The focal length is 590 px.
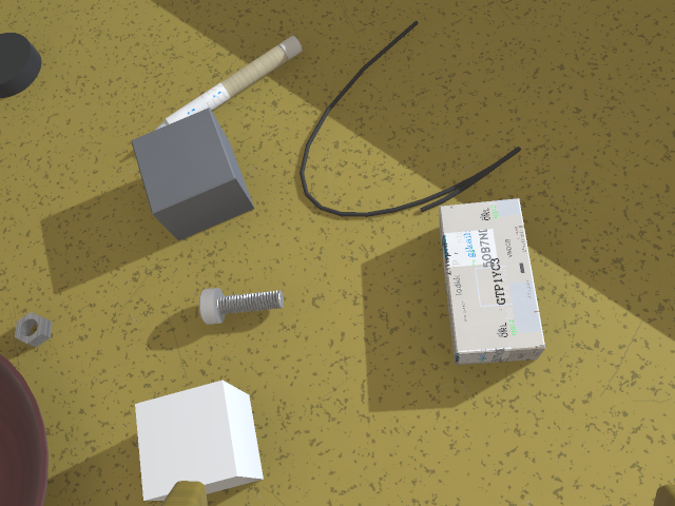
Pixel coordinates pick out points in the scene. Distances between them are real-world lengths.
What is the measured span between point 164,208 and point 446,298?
0.187 meters

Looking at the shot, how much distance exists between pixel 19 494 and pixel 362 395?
0.215 meters

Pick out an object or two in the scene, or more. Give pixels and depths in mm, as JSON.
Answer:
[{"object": "cube", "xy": [197, 440], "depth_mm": 306}, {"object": "bolt", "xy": [235, 304], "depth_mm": 370}, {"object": "box", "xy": [489, 283], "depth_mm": 335}, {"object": "marker", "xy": [239, 80], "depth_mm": 444}, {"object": "nut", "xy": [27, 326], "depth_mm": 399}, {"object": "block", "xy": [191, 175], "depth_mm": 378}]

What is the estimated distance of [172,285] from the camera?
400 mm

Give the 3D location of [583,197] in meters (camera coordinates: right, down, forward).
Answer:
(0.159, -0.036, 0.379)

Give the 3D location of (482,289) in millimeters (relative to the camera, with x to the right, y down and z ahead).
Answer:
(83, 21, 334)

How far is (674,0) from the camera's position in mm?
426

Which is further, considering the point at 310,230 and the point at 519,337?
the point at 310,230

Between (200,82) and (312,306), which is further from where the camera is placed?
(200,82)

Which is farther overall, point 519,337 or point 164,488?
point 519,337

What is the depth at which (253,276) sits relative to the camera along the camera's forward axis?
39.3cm

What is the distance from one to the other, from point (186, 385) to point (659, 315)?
0.950 feet

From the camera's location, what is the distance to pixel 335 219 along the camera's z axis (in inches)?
15.74

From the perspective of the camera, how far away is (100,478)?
1.169 feet

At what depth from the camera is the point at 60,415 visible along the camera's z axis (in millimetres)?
376

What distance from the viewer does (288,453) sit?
34.5cm

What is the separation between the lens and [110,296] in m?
0.403

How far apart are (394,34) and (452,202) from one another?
15.3 cm
